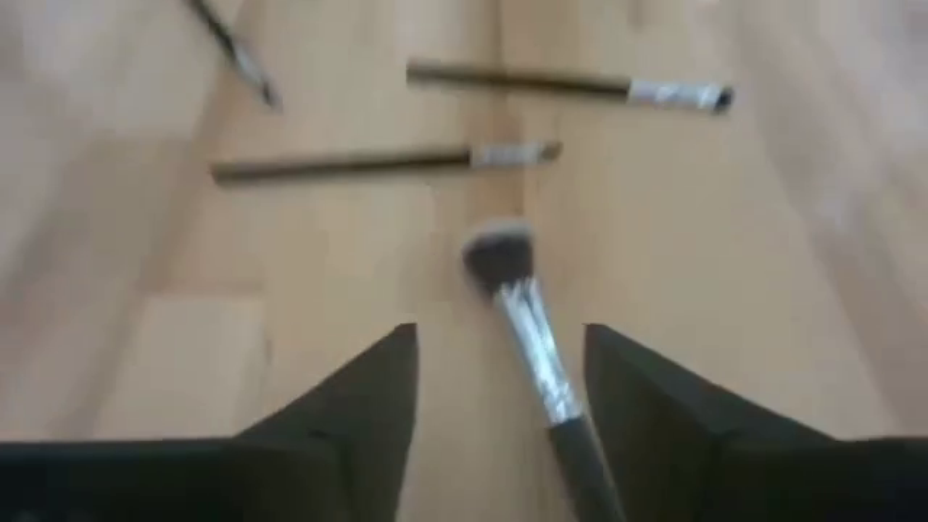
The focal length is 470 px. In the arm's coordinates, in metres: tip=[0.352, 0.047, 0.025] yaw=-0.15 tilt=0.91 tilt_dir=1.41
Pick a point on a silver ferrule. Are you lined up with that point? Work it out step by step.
Silver ferrule: pixel (519, 302)
Going straight down, the gripper lands at: (491, 398)
Error right in the picture ≈ 0.010 m
Error up in the picture ≈ 0.032 m
Picture right, in the arm's axes = (cos(yaw), sin(yaw)) = (cos(-0.15), sin(-0.15)) = (0.989, -0.149)
Picture up, in the arm's axes = (-sin(yaw), cos(yaw)) = (0.149, 0.989)
Move = error right × picture right + error up × picture up = 0.010 × (0.989, -0.149) + 0.032 × (0.149, 0.989) = (0.015, 0.030) m
Goal = tip + move = (0.352, 0.047) + (0.015, 0.030) = (0.367, 0.077) m
Distance to move = √(0.015² + 0.030²) = 0.034 m
Lined up (within 0.02 m)? 0.034 ≥ 0.02, so no
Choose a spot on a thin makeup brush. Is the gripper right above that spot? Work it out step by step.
Thin makeup brush: pixel (503, 154)
Going straight down, the gripper lands at: (491, 398)
Error right in the picture ≈ 0.009 m
Error up in the picture ≈ 0.102 m
Picture right, in the arm's axes = (cos(yaw), sin(yaw)) = (cos(-0.15), sin(-0.15)) = (0.989, -0.149)
Picture up, in the arm's axes = (-sin(yaw), cos(yaw)) = (0.149, 0.989)
Move = error right × picture right + error up × picture up = 0.009 × (0.989, -0.149) + 0.102 × (0.149, 0.989) = (0.024, 0.100) m
Goal = tip + move = (0.352, 0.047) + (0.024, 0.100) = (0.376, 0.147) m
Distance to move = √(0.024² + 0.100²) = 0.103 m
Lined up (within 0.02 m)? 0.103 ≥ 0.02, so no
